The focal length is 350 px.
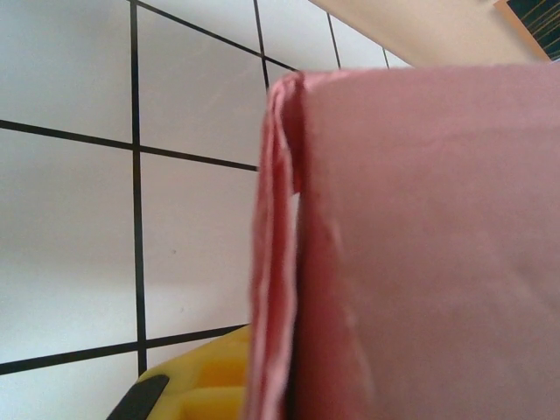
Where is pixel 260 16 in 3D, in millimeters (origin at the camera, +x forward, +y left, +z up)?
(288, 15, 164)

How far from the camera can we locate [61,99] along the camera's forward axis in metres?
0.168

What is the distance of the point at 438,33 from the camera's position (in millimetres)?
457

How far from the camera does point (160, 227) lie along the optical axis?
180mm

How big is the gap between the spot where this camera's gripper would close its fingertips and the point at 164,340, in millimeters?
95

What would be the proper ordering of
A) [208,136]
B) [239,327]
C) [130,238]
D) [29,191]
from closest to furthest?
1. [29,191]
2. [130,238]
3. [239,327]
4. [208,136]

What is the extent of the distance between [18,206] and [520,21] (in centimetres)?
59.4

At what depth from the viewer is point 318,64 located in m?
0.321

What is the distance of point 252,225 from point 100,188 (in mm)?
88

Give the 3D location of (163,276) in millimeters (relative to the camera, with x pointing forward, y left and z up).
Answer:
(174, 58, -32)

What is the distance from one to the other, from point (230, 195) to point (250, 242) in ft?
0.104

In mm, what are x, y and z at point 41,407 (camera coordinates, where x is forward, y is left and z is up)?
(130, 90, -74)

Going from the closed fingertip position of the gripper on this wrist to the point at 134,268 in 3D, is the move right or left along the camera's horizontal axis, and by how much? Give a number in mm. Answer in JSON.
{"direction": "left", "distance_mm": 71}

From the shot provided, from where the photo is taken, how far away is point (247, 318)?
0.646 feet

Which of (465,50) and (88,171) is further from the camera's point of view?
(465,50)

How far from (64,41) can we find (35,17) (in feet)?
0.049

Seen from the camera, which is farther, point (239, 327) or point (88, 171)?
point (239, 327)

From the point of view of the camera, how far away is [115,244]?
6.46 inches

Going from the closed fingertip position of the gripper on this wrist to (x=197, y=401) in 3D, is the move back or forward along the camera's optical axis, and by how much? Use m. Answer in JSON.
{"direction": "back", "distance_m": 0.036}

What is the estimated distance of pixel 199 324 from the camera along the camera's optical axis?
7.01 inches

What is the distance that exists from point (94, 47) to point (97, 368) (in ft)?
0.534

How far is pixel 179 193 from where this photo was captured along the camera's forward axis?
0.193 metres

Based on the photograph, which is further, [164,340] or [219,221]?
[219,221]

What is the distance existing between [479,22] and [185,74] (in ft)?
1.408

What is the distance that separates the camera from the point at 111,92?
18.5 centimetres

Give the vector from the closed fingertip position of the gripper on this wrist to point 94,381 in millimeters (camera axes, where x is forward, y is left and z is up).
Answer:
(49, 78, -36)

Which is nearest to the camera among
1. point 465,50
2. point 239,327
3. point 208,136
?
point 239,327
